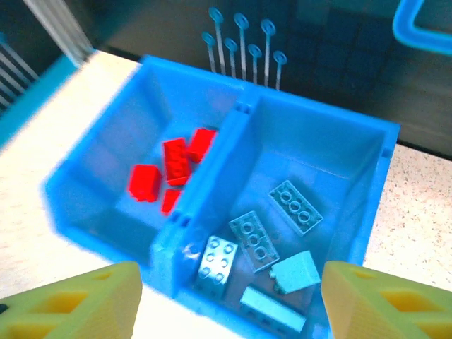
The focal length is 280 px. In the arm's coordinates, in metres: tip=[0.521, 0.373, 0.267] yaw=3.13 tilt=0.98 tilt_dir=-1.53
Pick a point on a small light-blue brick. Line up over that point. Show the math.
Small light-blue brick: at (295, 273)
Spot straight below the gripper: (250, 311)
Offset right in the image ≈ 0.048 m
Offset up in the image ≈ 0.034 m
Image right, in the arm's axes = (cos(yaw), sin(yaw)) = (cos(3.13), sin(3.13)) = (-1.000, 0.012)
Image up, in the arm's axes = (-sin(yaw), cos(yaw)) = (-0.012, -1.000)
Move = offset right × image right + offset up × image up = 0.048 × (-1.000, 0.012) + 0.034 × (-0.012, -1.000) = (-0.048, -0.033) m
Target = tip + move = (0.521, 0.373) + (-0.048, -0.033) = (0.473, 0.340) m
Length of the move = √((-0.048)² + (-0.033)²) = 0.058 m
Lined up to begin with (within 0.02 m)? 0.058 ≥ 0.02, so no
